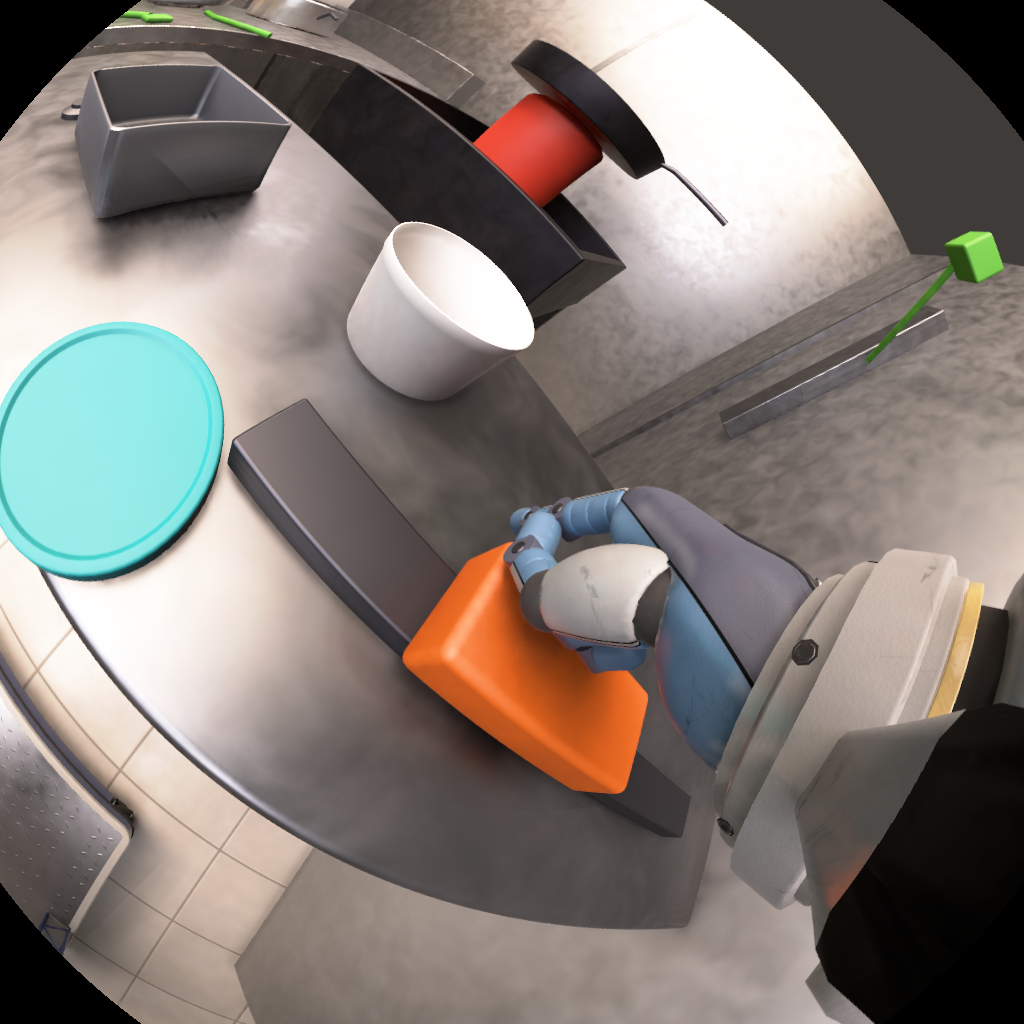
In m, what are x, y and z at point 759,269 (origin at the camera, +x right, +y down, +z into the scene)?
(1.252, -1.227, 1.364)

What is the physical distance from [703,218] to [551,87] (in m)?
1.371

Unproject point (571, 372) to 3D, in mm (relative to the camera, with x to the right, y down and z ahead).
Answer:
(352, -825, 2133)

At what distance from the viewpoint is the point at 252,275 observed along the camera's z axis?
0.490ft

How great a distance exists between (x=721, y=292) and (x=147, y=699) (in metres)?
2.228

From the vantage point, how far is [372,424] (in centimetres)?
18.1

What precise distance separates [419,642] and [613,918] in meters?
0.262

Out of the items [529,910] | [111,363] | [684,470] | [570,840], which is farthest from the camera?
[684,470]

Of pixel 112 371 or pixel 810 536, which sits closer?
pixel 112 371

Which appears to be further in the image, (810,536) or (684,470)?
(684,470)

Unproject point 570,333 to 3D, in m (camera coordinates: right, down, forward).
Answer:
(0.334, -1.019, 1.995)

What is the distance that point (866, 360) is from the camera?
64.5 cm

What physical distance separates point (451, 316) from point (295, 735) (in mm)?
261

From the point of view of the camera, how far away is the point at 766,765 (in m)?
0.034

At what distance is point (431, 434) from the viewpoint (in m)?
0.209

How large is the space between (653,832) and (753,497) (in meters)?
0.722

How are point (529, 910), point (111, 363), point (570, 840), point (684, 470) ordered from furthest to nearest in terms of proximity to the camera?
point (684, 470) → point (570, 840) → point (529, 910) → point (111, 363)

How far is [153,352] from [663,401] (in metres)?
1.921

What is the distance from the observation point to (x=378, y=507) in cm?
14.7

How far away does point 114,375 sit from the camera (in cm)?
8.2

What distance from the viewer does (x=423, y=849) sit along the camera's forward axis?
112 millimetres

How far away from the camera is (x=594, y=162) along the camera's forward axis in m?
0.674

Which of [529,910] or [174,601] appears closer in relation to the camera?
[174,601]
